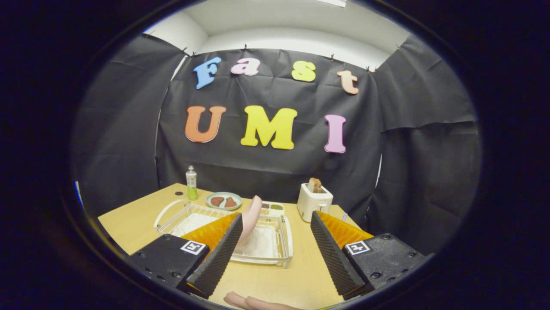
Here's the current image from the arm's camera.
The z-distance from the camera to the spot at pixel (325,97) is 87 centimeters.
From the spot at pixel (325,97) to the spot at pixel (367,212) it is 110 centimeters.
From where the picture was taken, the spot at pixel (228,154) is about 86 centimeters away.
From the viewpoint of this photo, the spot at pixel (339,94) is 87 centimeters away.
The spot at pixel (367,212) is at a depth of 90 centimeters.
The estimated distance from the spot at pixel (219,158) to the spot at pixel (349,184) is 93 centimeters.
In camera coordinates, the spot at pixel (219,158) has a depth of 86 centimeters.
